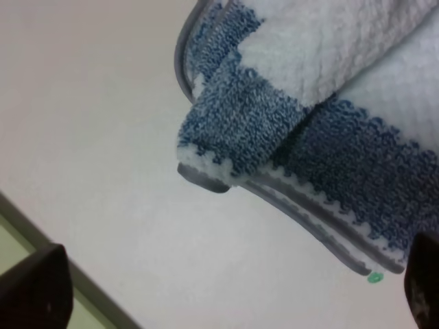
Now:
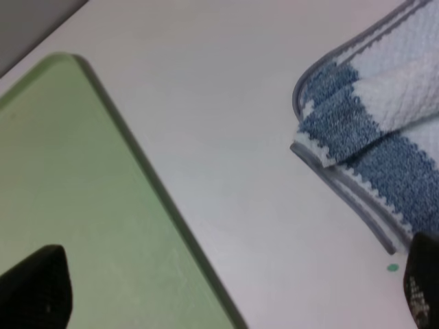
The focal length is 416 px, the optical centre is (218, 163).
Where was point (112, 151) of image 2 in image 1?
out of view
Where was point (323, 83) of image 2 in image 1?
[209, 42]
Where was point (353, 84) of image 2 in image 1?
[240, 47]
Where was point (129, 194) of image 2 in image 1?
[12, 261]
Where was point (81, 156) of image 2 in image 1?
out of view
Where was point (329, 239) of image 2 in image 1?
[281, 262]
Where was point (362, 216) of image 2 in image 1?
[313, 232]
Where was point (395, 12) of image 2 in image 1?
out of view
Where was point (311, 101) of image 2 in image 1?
[200, 74]
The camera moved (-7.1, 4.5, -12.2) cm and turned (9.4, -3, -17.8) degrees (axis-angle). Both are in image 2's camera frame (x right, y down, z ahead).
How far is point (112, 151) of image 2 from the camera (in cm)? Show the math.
Match in image 1: out of view, so can't triangulate
Estimated depth ≈ 46.1 cm
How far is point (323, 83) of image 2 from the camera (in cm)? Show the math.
Match in image 1: (209, 42)
Lens distortion: small
With the camera's turn undone = (209, 42) rotated by (-9.4, 3, 17.8) degrees = (256, 118)
Parallax in x = 256 − 323 = -67 px
Pixels from centre = 256 − 218 = 38 px
Depth = (focal length × move right − pixels from centre × move ahead) ÷ parallax = (416 × (-7.1) − 38 × (-12.2)) ÷ (-67) = (-2953.6 − (-463.6)) ÷ (-67) = -2490 ÷ (-67) = 37.2 cm
